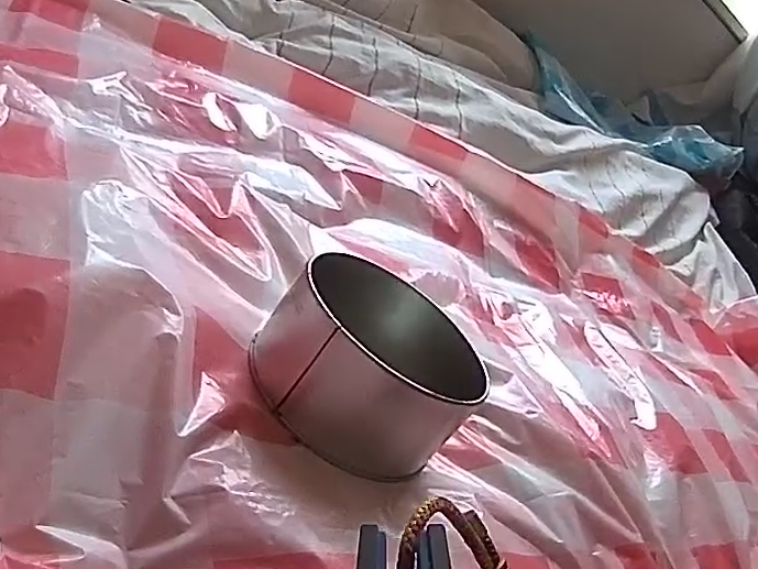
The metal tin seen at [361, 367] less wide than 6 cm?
No.

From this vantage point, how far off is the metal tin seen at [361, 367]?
25.9 cm.

